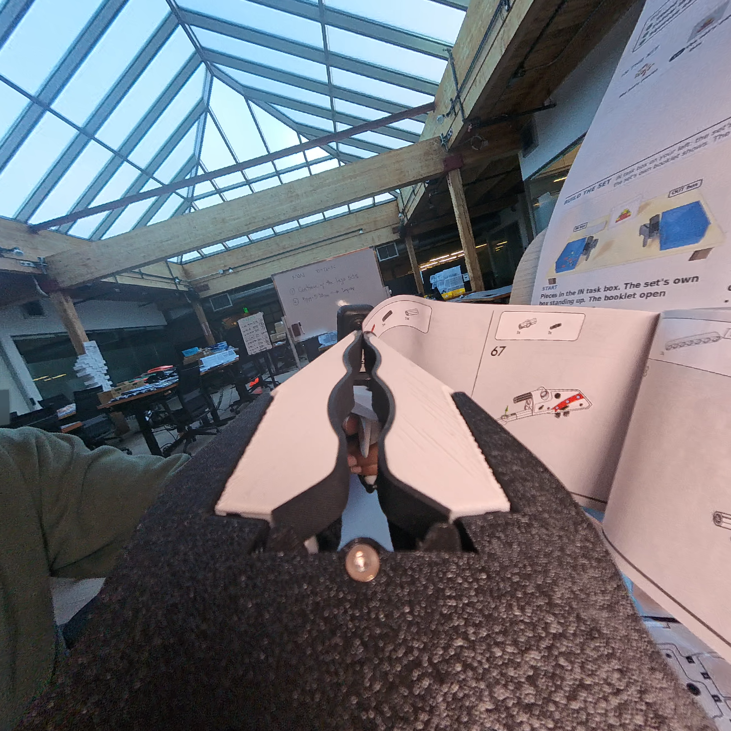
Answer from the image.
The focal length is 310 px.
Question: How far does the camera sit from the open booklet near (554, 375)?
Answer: 0.6 ft

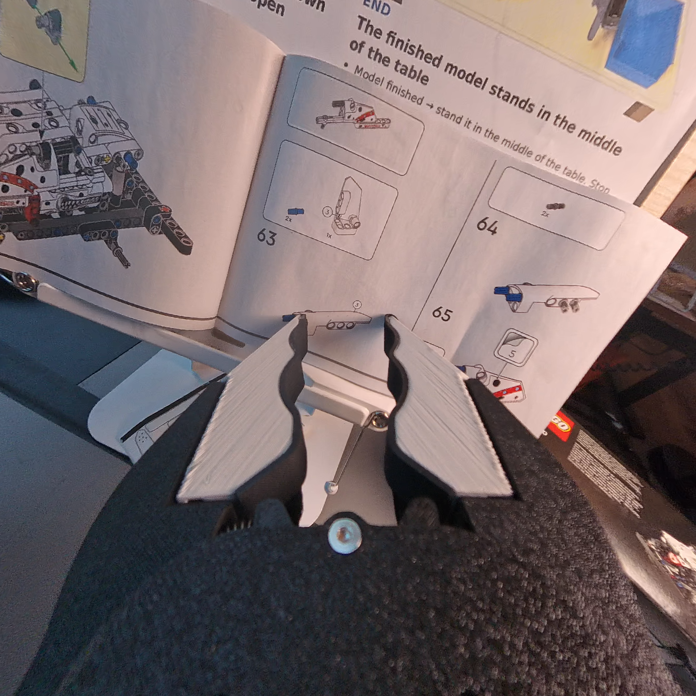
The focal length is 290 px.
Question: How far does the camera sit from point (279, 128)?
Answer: 0.4 ft

